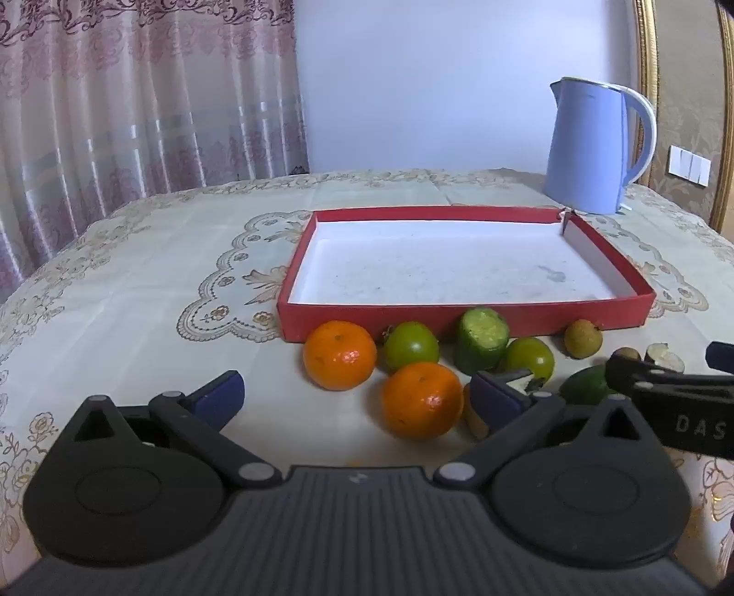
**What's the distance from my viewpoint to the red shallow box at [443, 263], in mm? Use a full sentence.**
In this image, the depth of the red shallow box at [443, 263] is roughly 329 mm.

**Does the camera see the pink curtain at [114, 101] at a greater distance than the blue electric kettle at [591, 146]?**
yep

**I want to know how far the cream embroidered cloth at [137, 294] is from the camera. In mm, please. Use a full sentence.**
The cream embroidered cloth at [137, 294] is at a depth of 314 mm.

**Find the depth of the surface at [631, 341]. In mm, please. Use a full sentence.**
The camera is separated from the surface at [631, 341] by 217 mm.

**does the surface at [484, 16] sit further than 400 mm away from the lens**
yep

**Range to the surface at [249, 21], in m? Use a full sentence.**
In this image, the depth of the surface at [249, 21] is roughly 0.896 m.

